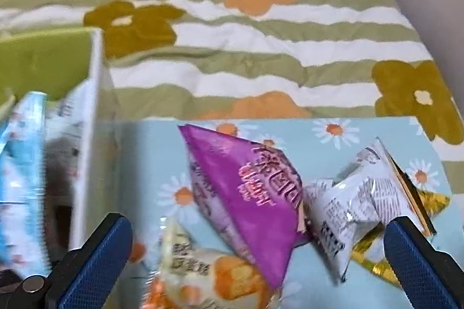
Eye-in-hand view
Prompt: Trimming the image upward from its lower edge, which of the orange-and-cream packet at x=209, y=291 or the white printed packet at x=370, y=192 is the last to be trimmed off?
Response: the white printed packet

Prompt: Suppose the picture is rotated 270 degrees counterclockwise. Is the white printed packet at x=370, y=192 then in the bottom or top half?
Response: bottom

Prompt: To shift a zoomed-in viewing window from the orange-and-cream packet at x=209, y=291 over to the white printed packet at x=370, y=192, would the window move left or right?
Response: right

